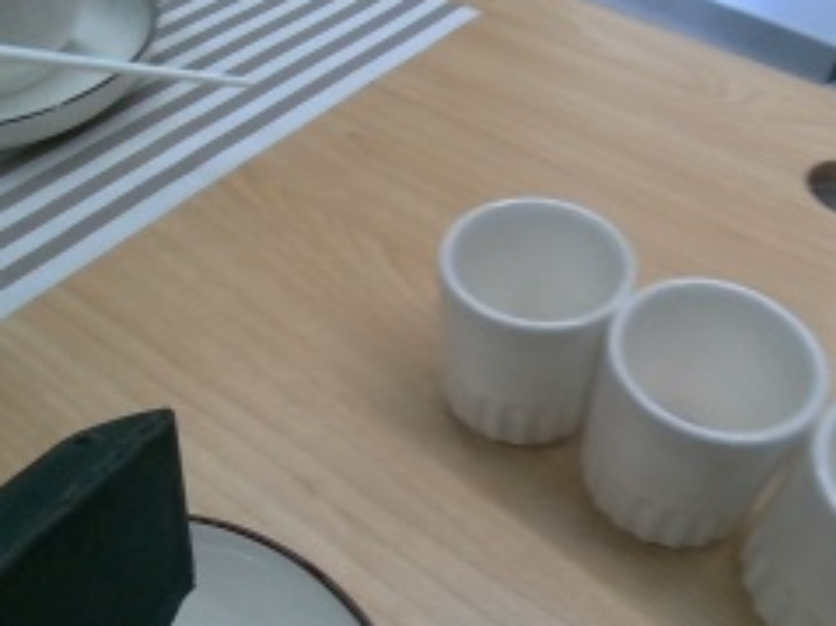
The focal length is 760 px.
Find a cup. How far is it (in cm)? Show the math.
Location: (708, 386)
Edges: (606, 510), (769, 300)
Size in the image = √((769 − 606)² + (510 − 300)²) = 266 px
Actual size ≈ 8.4 cm
Distance from the camera = focal length × actual size ÷ size in the image = 760 × 8.4 ÷ 266 = 24.0 cm
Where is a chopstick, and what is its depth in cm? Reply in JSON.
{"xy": [145, 71], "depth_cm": 37.1}
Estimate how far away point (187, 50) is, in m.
0.441
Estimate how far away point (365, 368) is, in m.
0.299
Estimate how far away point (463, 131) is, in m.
0.401
